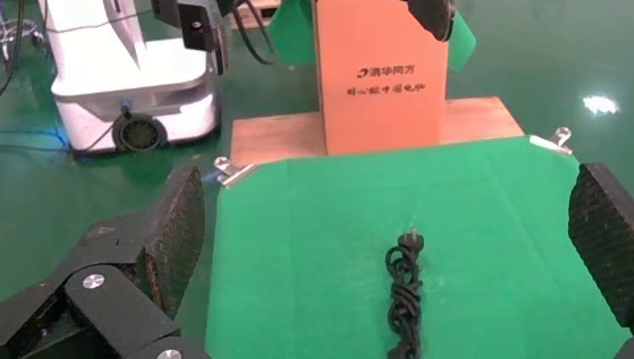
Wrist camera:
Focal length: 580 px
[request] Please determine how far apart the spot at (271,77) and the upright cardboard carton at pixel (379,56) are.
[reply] 95 cm
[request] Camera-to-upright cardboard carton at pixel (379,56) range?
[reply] 154 cm
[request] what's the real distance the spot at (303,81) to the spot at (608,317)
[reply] 183 cm
